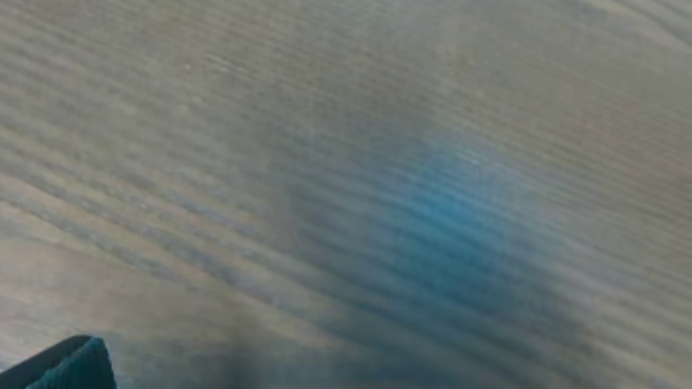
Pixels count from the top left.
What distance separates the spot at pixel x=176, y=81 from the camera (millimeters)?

224 millimeters.

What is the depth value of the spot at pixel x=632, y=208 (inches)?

9.4 inches.

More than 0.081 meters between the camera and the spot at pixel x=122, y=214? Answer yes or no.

Yes.

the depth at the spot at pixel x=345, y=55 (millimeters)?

244 millimeters.

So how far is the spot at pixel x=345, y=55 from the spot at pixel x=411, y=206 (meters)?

0.067 meters.

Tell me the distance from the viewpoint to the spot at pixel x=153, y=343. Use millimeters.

185 millimeters.

